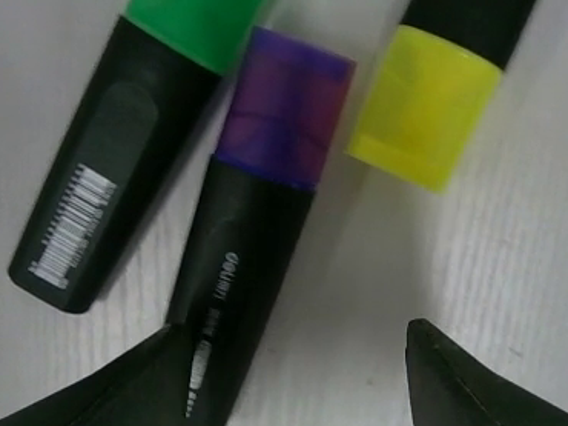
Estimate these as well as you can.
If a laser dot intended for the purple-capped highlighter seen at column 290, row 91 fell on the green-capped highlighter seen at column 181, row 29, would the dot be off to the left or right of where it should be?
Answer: left
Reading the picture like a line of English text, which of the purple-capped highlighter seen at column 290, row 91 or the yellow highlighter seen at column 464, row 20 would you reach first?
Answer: the purple-capped highlighter
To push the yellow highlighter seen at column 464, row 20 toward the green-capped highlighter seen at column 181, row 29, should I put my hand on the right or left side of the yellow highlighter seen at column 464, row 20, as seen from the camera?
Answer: right
